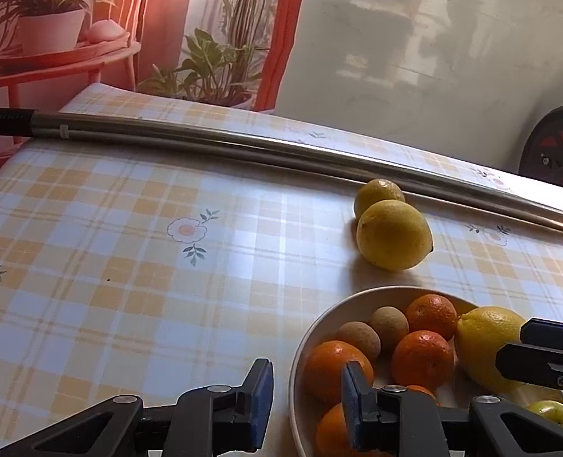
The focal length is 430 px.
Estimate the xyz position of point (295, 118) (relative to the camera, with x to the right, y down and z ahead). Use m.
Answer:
(0.049, -0.404, 1.531)

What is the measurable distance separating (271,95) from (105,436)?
1.29m

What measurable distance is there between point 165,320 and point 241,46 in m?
0.97

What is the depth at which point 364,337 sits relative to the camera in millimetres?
246

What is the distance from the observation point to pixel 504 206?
45.8 cm

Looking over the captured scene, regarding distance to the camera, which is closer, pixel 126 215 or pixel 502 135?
pixel 126 215

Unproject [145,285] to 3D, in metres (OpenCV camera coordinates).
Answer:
(-0.093, 0.037, 0.282)

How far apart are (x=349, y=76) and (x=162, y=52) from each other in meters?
0.73

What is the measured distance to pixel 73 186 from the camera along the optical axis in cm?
35.2

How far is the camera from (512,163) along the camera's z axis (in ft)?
5.26

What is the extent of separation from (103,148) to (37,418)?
0.29 m

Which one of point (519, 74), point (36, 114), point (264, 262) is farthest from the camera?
point (519, 74)

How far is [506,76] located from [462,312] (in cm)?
147.5

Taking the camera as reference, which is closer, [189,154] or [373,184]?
[373,184]

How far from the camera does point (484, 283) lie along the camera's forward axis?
360 millimetres

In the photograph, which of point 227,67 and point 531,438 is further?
point 227,67

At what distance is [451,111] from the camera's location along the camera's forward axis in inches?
59.60

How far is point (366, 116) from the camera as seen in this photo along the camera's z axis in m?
1.54

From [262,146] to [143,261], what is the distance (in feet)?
0.60

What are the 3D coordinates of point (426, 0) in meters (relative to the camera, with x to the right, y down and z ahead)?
(0.482, -0.796, 1.264)

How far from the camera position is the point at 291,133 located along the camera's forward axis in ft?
1.70

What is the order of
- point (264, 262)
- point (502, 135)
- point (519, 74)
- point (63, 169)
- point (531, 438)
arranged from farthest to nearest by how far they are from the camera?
point (502, 135), point (519, 74), point (63, 169), point (264, 262), point (531, 438)

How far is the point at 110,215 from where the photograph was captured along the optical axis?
33.1 centimetres
